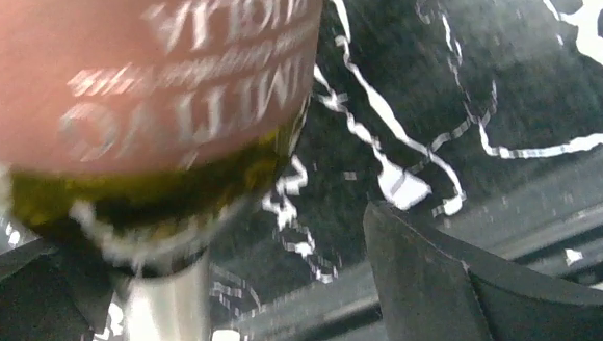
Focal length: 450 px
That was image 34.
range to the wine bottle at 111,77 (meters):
0.067
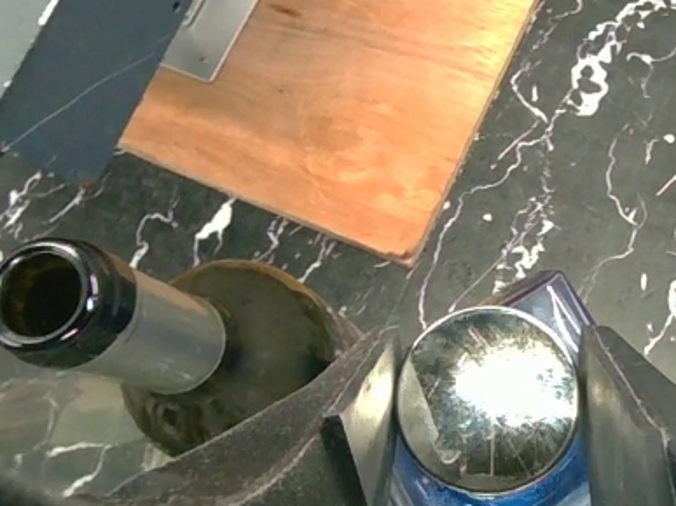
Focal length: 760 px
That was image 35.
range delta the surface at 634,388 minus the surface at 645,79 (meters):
-0.363
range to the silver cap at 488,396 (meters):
0.129
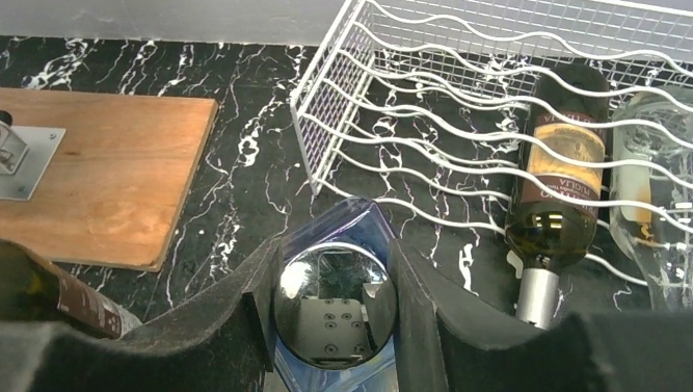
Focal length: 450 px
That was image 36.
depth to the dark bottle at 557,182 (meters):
0.383
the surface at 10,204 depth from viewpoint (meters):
0.485
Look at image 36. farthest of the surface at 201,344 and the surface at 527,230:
surface at 527,230
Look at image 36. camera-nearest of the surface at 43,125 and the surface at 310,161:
surface at 310,161
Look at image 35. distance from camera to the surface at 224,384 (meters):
0.242
